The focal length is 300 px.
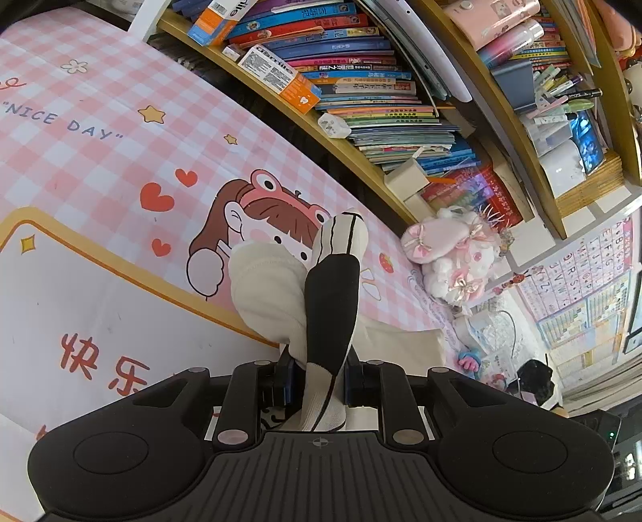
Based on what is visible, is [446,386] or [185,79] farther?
[185,79]

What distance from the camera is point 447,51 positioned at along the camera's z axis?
0.383 m

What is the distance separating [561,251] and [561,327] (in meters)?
1.283

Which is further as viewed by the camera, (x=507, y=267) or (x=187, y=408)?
(x=507, y=267)

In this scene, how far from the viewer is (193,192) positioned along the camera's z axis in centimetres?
26.3

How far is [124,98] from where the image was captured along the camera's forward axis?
0.777 ft

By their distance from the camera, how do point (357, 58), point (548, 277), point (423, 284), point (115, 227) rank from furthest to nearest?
point (548, 277), point (423, 284), point (357, 58), point (115, 227)

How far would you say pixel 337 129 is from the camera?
46.4 cm

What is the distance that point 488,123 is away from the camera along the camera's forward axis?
0.512m

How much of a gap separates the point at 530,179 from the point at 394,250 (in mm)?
414

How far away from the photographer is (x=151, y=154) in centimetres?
24.3

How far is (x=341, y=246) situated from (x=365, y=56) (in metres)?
0.444

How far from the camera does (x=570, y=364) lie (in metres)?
1.890

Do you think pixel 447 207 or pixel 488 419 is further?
pixel 447 207

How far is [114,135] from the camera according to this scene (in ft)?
0.706

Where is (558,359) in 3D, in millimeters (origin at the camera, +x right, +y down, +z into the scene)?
(1893, 658, 1780)

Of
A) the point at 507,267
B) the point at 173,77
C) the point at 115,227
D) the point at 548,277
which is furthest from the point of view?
the point at 548,277

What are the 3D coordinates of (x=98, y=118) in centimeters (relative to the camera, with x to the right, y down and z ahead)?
(-22.4, -15.9, 20.5)

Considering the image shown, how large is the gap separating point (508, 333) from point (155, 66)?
81.3 cm

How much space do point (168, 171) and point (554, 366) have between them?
2745mm

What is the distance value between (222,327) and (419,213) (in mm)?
488

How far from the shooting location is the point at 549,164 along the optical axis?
0.421m

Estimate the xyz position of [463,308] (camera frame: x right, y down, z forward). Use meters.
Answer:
(0.314, 0.068, 0.612)
